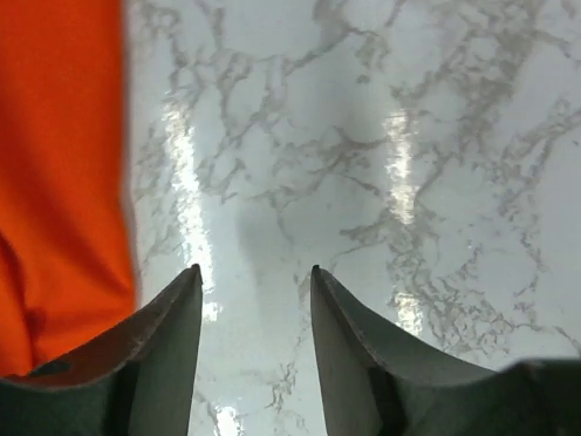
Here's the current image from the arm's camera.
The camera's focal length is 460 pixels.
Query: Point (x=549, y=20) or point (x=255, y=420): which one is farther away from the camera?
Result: point (x=255, y=420)
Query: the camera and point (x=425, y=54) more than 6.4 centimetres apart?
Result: yes
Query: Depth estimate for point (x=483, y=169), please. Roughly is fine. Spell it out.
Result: sixteen centimetres
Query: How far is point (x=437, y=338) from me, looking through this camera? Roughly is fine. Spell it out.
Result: eighteen centimetres
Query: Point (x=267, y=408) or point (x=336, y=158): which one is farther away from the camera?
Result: point (x=267, y=408)
